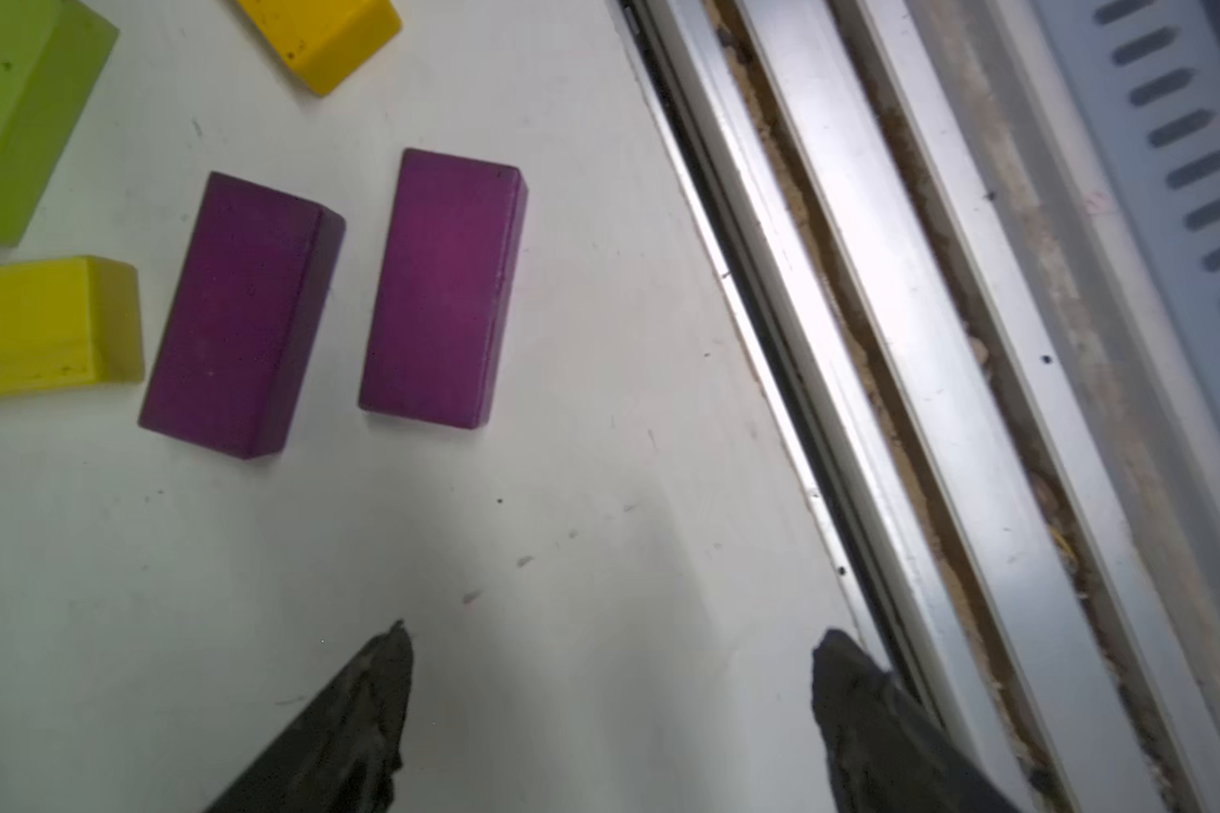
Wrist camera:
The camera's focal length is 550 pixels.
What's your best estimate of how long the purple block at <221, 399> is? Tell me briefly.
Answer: Probably 60 mm.
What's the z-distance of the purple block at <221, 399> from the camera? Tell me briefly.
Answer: Approximately 131 mm.
